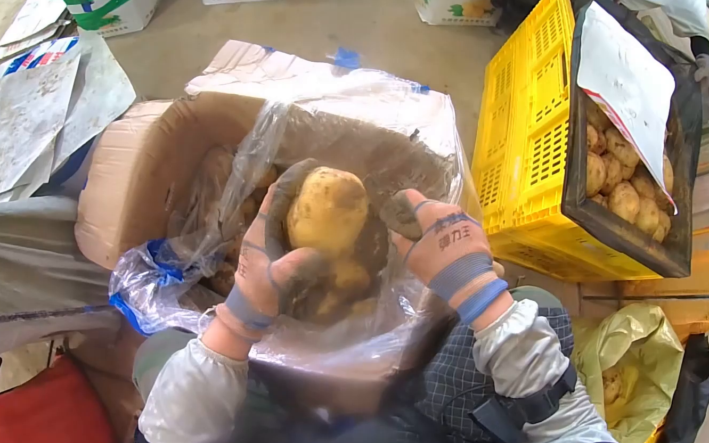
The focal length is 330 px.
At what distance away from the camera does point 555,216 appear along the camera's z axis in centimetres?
43.7

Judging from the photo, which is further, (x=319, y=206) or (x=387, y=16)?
(x=387, y=16)

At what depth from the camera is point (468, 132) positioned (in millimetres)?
893

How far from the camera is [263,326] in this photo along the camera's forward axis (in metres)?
0.28

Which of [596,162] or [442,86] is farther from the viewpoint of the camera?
[442,86]

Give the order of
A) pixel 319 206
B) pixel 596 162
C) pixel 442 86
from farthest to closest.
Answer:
pixel 442 86 → pixel 596 162 → pixel 319 206

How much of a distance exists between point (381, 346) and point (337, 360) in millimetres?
63

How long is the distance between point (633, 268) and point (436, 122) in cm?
56.8

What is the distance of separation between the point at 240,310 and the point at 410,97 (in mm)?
424

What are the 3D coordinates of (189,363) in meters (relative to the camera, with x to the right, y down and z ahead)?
(-0.160, 0.133, 0.265)

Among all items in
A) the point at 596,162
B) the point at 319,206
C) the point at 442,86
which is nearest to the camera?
the point at 319,206

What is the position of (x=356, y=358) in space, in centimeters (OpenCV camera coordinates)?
(0.2, 18.2, 41.2)

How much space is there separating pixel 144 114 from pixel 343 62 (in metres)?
0.35

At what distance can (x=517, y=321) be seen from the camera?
0.28m

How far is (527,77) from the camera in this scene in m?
0.65

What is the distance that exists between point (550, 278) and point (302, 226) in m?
0.82

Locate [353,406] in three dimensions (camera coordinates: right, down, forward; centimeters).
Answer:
(-0.3, 27.4, 43.3)

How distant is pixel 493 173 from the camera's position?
73.3 cm

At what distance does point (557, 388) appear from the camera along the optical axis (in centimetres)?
26.1

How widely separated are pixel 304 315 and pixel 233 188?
0.985ft

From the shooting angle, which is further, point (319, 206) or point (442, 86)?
point (442, 86)

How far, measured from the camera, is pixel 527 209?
526 millimetres

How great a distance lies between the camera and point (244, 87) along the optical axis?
0.48 m
